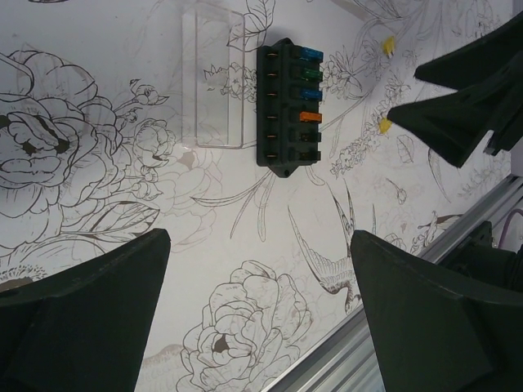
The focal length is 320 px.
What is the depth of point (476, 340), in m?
0.063
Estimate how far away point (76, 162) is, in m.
0.187
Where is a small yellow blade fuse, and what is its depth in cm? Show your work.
Location: (389, 44)
Edges: (388, 37), (388, 58)
Size in the image = 58 − 37 = 21 px
Actual size ≈ 2.3 cm
Distance from the camera = focal length × actual size / size in the image = 320 × 2.3 / 21 = 35.0 cm
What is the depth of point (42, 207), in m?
0.180
